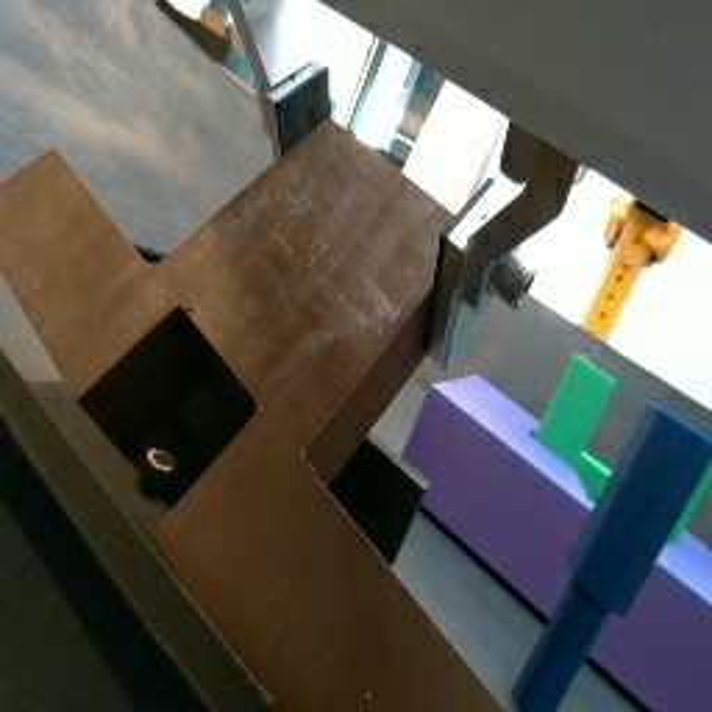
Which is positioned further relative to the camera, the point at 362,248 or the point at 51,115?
the point at 51,115

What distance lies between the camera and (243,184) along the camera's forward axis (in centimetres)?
49.4

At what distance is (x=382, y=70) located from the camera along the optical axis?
9.901 feet

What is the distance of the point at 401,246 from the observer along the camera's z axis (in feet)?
0.381

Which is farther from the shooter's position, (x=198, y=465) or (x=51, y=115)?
(x=51, y=115)

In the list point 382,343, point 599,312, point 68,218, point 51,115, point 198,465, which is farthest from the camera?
point 599,312

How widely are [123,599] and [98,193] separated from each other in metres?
0.300

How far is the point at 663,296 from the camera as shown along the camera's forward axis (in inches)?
21.93

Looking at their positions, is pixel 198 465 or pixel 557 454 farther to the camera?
pixel 557 454

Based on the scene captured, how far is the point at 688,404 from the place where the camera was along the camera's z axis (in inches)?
18.67

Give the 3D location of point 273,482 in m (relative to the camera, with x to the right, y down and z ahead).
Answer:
(-0.016, 0.020, 0.091)

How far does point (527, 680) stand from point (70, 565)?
0.528 ft

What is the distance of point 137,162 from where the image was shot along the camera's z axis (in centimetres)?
34.9

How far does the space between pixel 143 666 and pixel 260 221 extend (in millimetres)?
90

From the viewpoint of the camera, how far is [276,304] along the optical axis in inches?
4.34

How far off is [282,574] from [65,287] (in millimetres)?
84

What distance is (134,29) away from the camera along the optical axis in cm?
38.1

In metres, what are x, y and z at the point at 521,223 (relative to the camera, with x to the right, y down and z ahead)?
(0.037, -0.021, 0.092)

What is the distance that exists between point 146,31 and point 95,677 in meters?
0.425

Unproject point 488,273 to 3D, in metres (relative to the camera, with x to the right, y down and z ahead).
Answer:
(0.033, -0.015, 0.103)

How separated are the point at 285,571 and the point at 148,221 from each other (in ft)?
1.054

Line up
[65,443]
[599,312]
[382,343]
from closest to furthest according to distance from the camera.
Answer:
[65,443] → [382,343] → [599,312]

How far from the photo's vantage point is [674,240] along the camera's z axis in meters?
0.514
